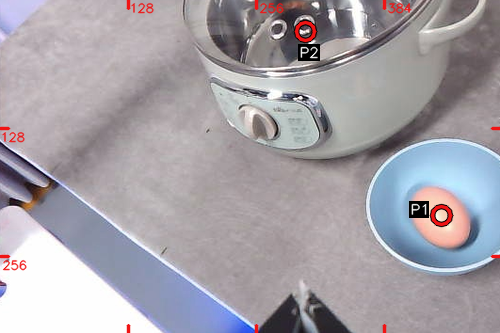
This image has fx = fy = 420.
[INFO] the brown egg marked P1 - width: 5.9 cm
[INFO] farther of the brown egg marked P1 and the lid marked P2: The lid
